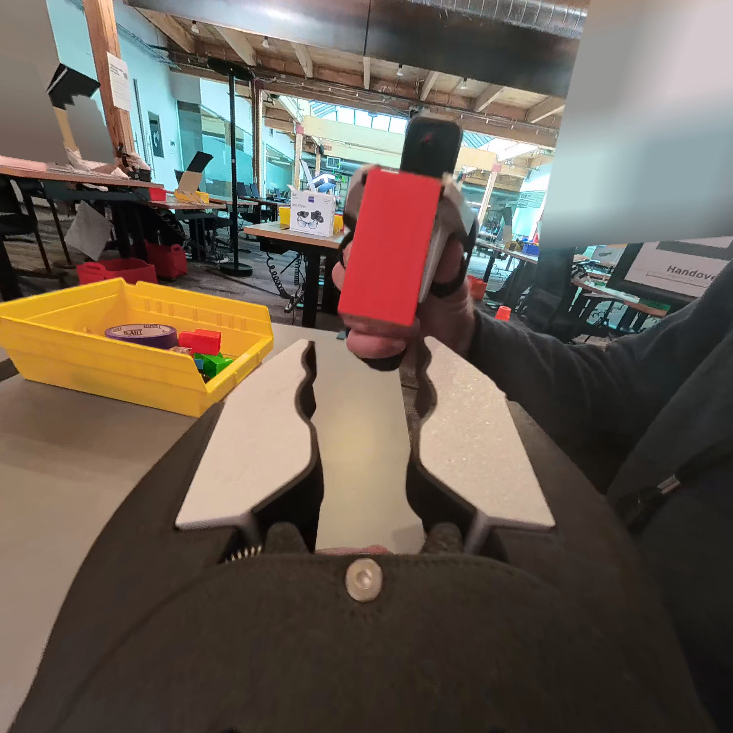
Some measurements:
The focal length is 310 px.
From where this photo was taken, how far away is point (402, 4)? Answer: The distance between the camera and point (402, 4) comes out to 3.042 m.
How far does point (554, 609) lie from the point of view of this shot? Answer: From the lens, point (554, 609) is about 0.046 m away.
Looking at this photo, what's the depth of point (137, 338)? Answer: In camera coordinates, point (137, 338) has a depth of 0.469 m.
